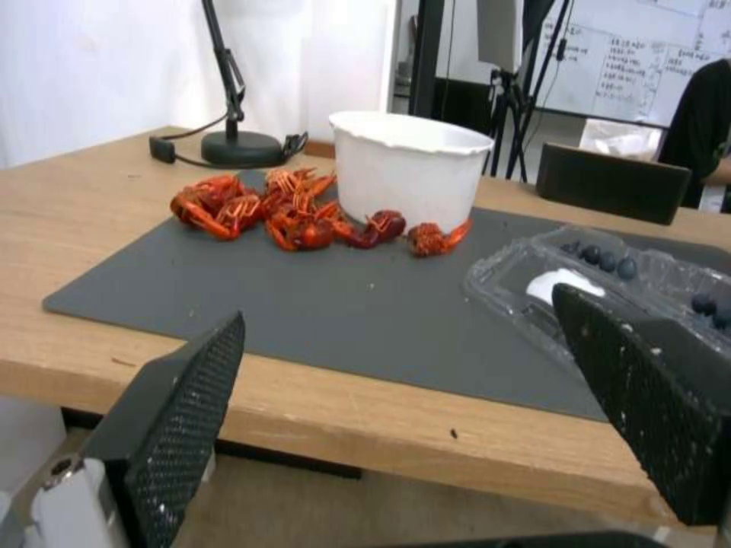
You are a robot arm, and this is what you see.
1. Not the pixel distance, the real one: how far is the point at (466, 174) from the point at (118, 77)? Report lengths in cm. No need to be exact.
About 79 centimetres apart.
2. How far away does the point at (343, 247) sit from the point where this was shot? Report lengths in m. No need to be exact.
Looks like 0.41 metres.
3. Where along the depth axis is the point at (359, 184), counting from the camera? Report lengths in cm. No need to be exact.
46 centimetres or so.
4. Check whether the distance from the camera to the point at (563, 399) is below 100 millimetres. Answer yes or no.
no
